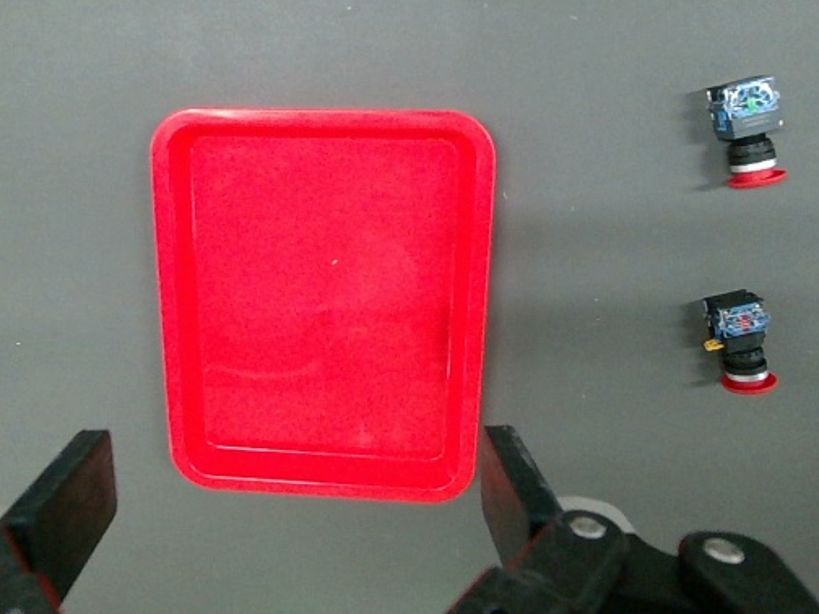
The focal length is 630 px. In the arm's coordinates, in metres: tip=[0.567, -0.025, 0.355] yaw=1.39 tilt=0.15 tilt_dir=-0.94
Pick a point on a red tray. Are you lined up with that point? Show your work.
Red tray: pixel (320, 306)
Where the gripper would land: (372, 221)
Error right in the image ≈ -0.044 m
Error up in the image ≈ -0.073 m
Image right, in the arm's axes = (cos(yaw), sin(yaw)) = (cos(1.39), sin(1.39)) = (0.180, 0.984)
Image up, in the arm's axes = (-sin(yaw), cos(yaw)) = (-0.984, 0.180)
Move = error right · image right + error up · image up = -0.044 · (0.180, 0.984) + (-0.073) · (-0.984, 0.180) = (0.064, -0.056) m
Target = tip + move = (0.567, -0.025) + (0.064, -0.056) = (0.631, -0.081) m
Length of the move = √(0.064² + (-0.056)²) = 0.085 m
Lined up (within 0.02 m)? 0.085 ≥ 0.02, so no
